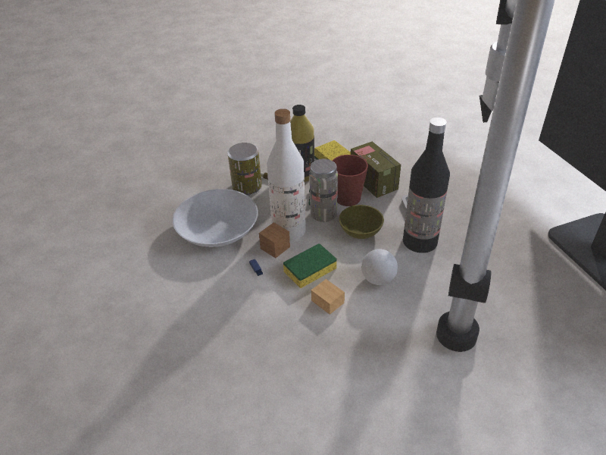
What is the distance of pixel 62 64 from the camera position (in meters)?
1.959

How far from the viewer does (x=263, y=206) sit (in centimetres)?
134.3

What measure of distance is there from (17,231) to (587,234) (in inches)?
50.47

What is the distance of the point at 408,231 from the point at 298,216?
23.8cm

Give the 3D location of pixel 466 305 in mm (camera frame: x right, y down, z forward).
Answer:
(278, 132, 952)

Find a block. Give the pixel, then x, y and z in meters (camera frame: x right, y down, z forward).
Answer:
(274, 240), at (-0.060, 0.026, 1.185)

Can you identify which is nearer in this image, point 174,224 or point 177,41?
point 174,224

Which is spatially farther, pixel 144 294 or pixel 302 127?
pixel 302 127

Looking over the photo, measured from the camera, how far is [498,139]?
0.770 metres

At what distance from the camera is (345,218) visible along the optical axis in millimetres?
1271

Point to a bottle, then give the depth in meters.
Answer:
(427, 192), 1.104 meters

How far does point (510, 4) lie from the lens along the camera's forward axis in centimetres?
91.5

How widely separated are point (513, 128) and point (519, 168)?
726 millimetres

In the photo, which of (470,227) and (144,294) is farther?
(144,294)

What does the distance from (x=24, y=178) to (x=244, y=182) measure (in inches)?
23.28

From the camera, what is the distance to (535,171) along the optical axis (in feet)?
4.662

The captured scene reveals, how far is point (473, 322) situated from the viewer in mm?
1022

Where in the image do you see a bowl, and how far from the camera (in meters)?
(215, 218), 1.310 meters

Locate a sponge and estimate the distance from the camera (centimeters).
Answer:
(310, 265), 115.0 centimeters

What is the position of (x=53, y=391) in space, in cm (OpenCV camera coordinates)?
(-43.4, 28.5, 97.7)

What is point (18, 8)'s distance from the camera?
2382mm
